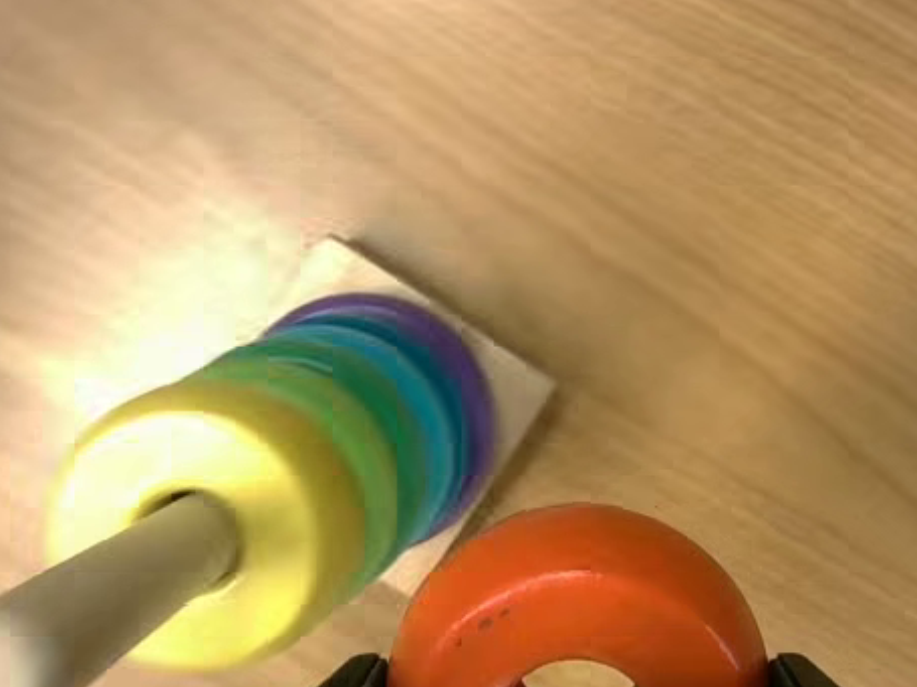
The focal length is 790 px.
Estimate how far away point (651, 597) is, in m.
0.082
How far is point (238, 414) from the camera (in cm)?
13.1
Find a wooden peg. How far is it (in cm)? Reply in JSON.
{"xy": [117, 577], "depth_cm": 10.1}
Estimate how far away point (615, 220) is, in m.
0.256
